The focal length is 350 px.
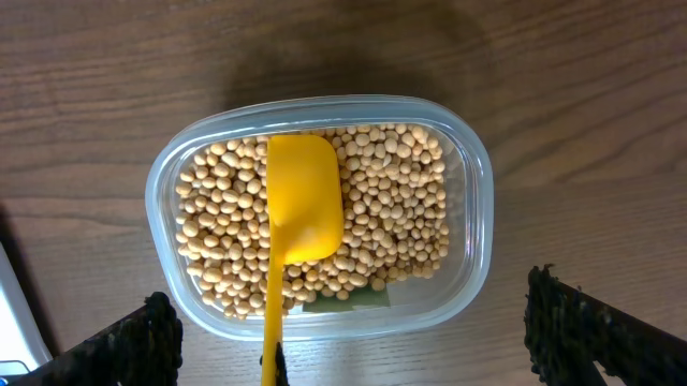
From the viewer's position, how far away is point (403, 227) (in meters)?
0.19

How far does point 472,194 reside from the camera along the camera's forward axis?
0.535 ft

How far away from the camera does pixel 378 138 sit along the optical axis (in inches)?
6.84

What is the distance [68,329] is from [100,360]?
27.8 cm

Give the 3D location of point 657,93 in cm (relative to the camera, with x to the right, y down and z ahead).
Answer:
(19.4, -6.0, 21.2)

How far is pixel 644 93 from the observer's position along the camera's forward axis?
8.33 inches

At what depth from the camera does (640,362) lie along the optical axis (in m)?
0.06

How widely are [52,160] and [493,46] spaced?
0.945ft

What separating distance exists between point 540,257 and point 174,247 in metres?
0.24

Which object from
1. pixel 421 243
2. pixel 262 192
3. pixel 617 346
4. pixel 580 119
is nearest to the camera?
pixel 617 346

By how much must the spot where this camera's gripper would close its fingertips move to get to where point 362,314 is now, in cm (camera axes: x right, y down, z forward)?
(1.2, 3.1, 9.1)

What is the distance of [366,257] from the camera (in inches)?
7.47

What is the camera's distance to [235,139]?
16.2cm

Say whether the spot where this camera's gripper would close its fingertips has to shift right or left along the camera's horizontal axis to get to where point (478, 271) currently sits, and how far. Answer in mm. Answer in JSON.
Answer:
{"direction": "right", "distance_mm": 68}

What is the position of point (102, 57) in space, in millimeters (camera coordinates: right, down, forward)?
(-142, -80, 206)

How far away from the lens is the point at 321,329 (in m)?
0.18

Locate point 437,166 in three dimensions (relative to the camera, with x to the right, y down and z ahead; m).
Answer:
(0.051, -0.013, 0.185)

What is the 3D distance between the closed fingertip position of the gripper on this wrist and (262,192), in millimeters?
93

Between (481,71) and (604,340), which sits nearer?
(604,340)

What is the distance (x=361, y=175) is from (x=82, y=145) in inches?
7.27

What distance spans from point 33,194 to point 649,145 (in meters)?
0.41

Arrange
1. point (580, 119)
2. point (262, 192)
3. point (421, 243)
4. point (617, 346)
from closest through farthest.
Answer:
point (617, 346), point (262, 192), point (421, 243), point (580, 119)

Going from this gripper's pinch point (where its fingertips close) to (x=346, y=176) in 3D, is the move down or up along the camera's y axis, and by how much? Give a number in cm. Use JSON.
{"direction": "up", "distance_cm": 4.3}

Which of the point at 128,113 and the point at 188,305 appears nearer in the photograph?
the point at 188,305

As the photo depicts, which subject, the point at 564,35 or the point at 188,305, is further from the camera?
the point at 564,35

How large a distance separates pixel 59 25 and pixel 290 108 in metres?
0.16

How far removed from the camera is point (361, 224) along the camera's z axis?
18.7 cm
